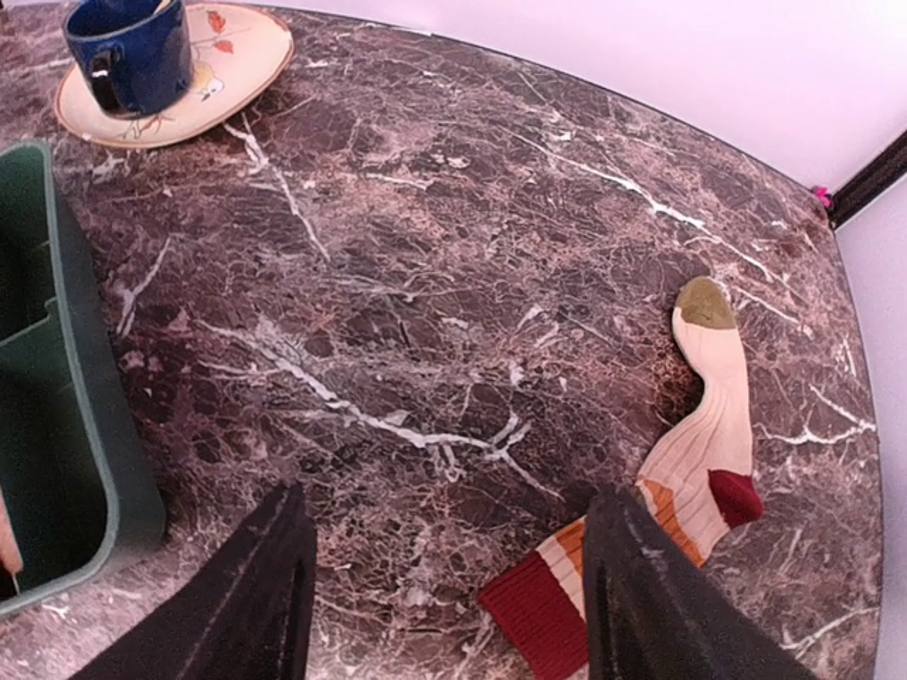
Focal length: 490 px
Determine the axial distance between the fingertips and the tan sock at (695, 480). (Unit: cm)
12.3 cm from the fingertips.

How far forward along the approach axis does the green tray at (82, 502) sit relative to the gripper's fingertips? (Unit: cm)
Around 6.5 cm forward.

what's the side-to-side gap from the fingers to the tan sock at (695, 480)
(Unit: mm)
It's 157 mm to the right.

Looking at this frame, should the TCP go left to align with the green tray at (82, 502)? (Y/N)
Y

